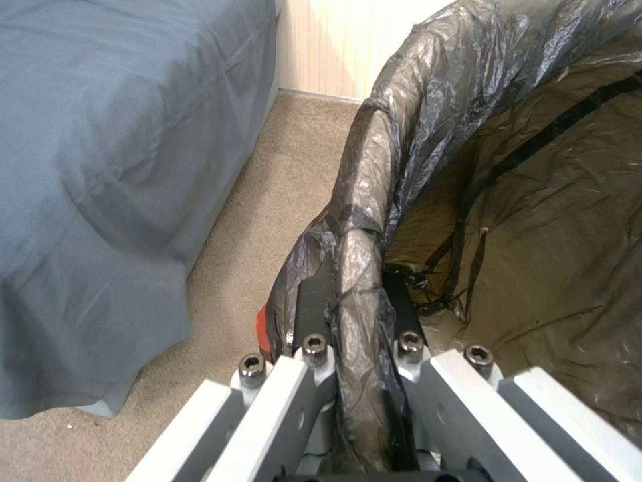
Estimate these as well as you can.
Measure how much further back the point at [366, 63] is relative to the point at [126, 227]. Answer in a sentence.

The point at [366, 63] is farther by 564 mm.

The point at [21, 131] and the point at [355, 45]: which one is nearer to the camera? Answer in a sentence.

The point at [21, 131] is closest.

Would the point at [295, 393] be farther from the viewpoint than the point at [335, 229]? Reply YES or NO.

NO.

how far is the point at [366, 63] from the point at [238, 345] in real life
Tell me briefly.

Best guess: 687 mm.

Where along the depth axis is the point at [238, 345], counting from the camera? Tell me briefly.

550 mm.

